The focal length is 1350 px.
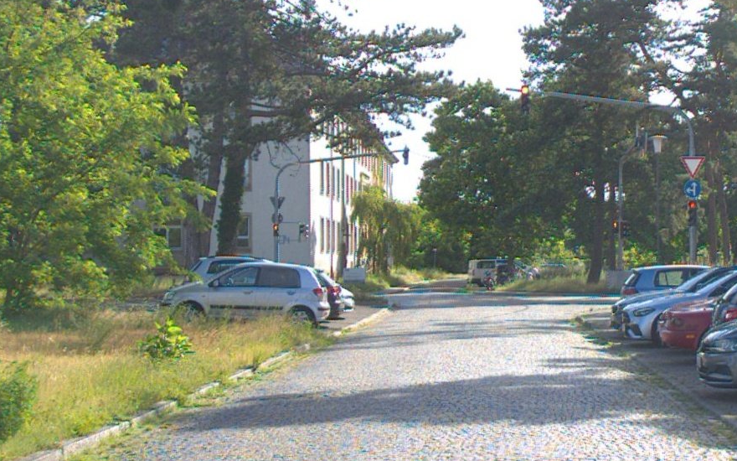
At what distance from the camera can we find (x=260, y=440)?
478 inches

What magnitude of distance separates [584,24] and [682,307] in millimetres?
55901

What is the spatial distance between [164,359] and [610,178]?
182ft

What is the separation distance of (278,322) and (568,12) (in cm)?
4693

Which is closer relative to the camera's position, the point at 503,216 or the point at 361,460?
the point at 361,460

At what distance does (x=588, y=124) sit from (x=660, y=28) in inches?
341

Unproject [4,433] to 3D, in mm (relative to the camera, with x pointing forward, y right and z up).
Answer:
(11307, -2925, -1569)

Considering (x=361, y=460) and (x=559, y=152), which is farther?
(x=559, y=152)

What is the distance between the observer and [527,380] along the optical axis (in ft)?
59.6

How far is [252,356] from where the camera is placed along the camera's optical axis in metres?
20.9

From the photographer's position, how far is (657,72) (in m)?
69.4

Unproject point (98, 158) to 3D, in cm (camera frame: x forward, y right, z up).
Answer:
(2995, -577, 146)

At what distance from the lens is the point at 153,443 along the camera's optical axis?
40.7 ft

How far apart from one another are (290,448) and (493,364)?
30.3 feet

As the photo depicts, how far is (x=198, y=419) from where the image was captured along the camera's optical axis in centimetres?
1422

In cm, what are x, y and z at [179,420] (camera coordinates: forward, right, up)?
(1436, -195, -189)

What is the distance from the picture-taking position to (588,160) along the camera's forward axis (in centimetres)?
7311

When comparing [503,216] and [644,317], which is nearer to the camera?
[644,317]

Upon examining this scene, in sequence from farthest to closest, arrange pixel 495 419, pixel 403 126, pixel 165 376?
pixel 403 126 > pixel 165 376 > pixel 495 419

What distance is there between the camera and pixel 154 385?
15.8m

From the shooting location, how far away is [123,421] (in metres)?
13.5

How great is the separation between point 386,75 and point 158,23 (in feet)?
33.8

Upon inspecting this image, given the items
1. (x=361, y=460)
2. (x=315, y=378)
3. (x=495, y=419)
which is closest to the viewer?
(x=361, y=460)
